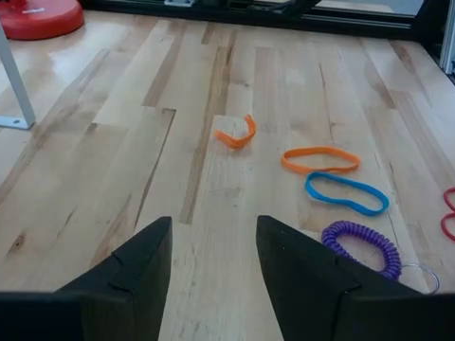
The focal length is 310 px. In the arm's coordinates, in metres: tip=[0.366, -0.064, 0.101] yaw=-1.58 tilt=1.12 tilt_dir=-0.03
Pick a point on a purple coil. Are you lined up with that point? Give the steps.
Purple coil: pixel (342, 227)
Going straight down, the gripper lands at: (197, 332)
Offset right in the picture ≈ 0.119 m
Offset up in the picture ≈ 0.079 m
Picture right, in the arm's axes = (cos(yaw), sin(yaw)) = (cos(-1.58), sin(-1.58)) = (-0.009, -1.000)
Picture up, in the arm's axes = (-sin(yaw), cos(yaw)) = (1.000, -0.009)
Move = offset right × picture right + offset up × picture up = 0.119 × (-0.009, -1.000) + 0.079 × (1.000, -0.009) = (0.078, -0.120) m
New position = tip + move = (0.366, -0.064) + (0.078, -0.120) = (0.444, -0.184) m
Length of the move = √(0.078² + (-0.120)²) = 0.143 m
Lined up (within 0.02 m)? 0.143 ≥ 0.02, so no
